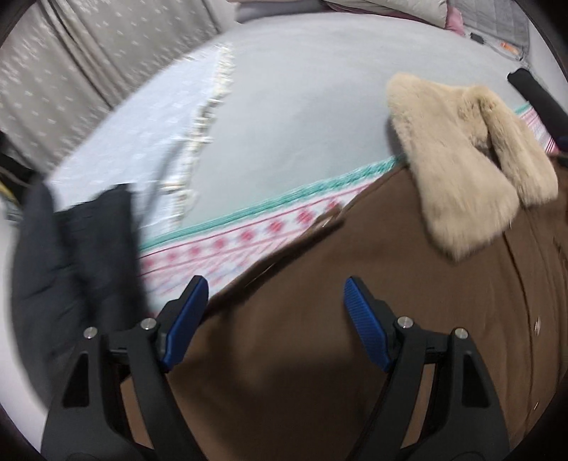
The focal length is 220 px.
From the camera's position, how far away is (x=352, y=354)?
114 mm

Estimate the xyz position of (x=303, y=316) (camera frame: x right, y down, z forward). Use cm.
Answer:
(1.7, 5.9, 13.4)

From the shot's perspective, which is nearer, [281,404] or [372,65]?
[281,404]

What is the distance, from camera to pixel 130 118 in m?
0.482

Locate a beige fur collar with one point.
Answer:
[461,159]

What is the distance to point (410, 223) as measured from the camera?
0.477 ft

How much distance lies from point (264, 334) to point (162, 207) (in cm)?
19.5

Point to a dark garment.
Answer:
(71, 266)

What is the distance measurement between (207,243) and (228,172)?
9.0 centimetres

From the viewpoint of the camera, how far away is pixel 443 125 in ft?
0.440

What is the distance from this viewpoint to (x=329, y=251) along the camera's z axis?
0.501 feet

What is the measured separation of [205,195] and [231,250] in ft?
0.267

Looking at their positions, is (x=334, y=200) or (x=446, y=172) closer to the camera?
(x=446, y=172)

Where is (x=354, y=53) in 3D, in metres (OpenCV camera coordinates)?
(0.168, -0.384, 0.343)

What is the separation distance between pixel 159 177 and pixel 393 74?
0.420 meters

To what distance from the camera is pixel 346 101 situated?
25.8 cm

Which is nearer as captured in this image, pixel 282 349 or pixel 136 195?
pixel 282 349

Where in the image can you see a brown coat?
(354,337)

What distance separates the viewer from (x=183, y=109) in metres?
0.367

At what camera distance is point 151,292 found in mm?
193
